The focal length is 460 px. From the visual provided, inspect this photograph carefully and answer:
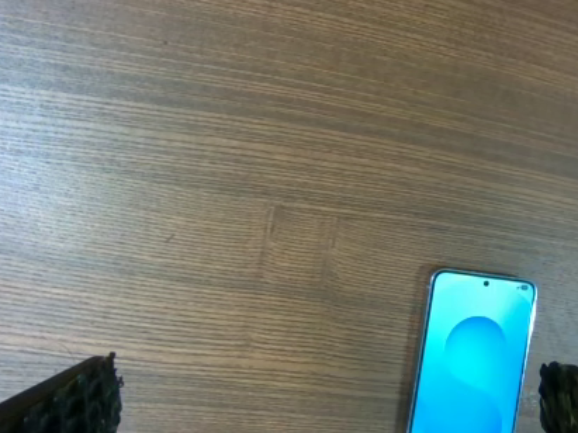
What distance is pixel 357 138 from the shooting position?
26.8 centimetres

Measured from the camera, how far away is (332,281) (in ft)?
0.875

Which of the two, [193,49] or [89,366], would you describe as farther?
[193,49]

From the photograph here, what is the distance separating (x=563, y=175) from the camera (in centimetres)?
27.9

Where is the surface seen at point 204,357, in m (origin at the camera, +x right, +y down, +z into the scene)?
(-0.047, 0.079, 0.260)

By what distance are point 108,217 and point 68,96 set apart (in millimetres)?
67

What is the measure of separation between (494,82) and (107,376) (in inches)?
10.63

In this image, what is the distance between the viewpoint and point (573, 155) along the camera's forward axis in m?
0.280

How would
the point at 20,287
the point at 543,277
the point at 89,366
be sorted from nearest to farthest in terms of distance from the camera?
the point at 89,366
the point at 20,287
the point at 543,277

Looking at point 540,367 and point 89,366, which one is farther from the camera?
point 540,367

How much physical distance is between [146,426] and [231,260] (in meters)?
0.102

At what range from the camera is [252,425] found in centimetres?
26.3

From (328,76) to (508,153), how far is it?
4.85 inches

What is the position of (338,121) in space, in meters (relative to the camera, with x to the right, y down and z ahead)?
(0.029, -0.056, 0.267)

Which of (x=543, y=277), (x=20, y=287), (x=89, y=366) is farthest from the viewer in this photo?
(x=543, y=277)

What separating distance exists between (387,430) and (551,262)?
0.494 feet

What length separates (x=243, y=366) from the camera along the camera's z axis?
26.2 centimetres

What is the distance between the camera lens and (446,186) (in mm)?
272

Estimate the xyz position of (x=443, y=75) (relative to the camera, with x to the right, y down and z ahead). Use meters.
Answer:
(0.095, -0.087, 0.272)

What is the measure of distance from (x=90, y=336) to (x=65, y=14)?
0.171m

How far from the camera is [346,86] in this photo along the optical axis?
26.7 centimetres

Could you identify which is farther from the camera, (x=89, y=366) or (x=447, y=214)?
(x=447, y=214)

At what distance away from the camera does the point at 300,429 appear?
0.870 ft
